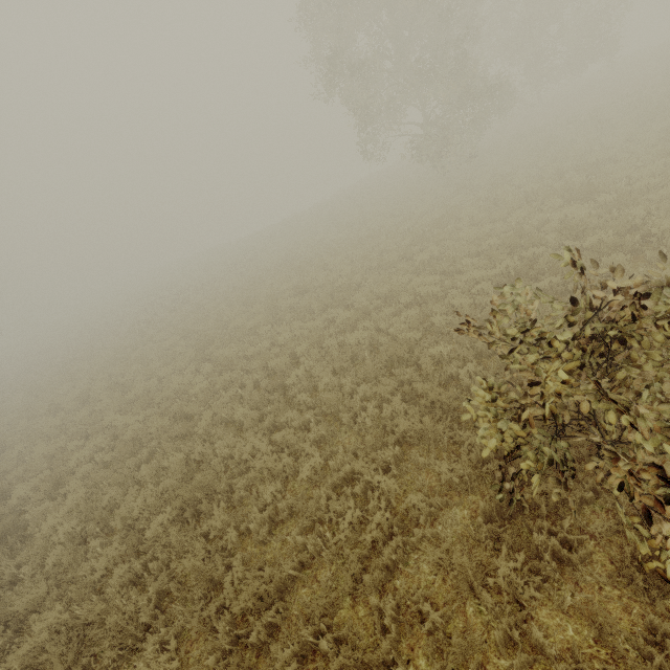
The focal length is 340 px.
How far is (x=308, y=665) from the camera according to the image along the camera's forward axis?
3.99 m

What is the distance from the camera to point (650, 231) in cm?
774

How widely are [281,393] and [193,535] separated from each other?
3.68m

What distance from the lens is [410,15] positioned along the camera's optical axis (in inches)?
819

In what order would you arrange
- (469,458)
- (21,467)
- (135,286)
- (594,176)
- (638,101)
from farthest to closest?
(135,286) → (638,101) → (594,176) → (21,467) → (469,458)

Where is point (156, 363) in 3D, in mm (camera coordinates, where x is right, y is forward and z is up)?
(-7809, 14656, -1260)

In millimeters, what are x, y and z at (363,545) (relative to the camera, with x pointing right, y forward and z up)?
(419, 4879, -3072)

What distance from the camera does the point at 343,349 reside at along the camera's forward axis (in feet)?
28.6

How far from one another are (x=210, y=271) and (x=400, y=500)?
27899 millimetres

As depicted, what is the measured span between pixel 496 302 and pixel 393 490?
299cm

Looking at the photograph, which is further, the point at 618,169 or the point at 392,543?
the point at 618,169

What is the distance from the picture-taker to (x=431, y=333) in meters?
8.60

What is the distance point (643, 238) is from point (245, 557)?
10909 mm

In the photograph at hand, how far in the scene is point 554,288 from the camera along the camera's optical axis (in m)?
7.65

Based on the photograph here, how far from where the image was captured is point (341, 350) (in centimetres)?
870

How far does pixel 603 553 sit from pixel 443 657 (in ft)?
6.88

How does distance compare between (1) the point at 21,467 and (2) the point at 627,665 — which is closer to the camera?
(2) the point at 627,665

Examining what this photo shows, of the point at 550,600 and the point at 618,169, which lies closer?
the point at 550,600

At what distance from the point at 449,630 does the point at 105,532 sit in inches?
276

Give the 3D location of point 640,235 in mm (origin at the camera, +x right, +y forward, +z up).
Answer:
(7248, 7957, 2375)

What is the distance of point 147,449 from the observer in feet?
30.5

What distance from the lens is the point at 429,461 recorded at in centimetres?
538

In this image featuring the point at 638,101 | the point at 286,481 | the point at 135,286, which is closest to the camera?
the point at 286,481
